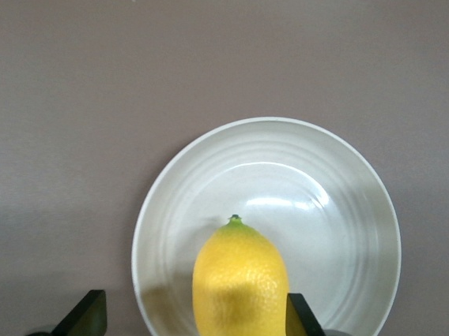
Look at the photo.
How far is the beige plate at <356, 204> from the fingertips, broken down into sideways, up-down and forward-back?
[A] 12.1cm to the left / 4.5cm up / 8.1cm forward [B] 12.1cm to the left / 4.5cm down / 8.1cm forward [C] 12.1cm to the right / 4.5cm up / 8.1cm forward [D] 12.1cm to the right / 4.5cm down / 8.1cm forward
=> [C] 12.1cm to the right / 4.5cm up / 8.1cm forward
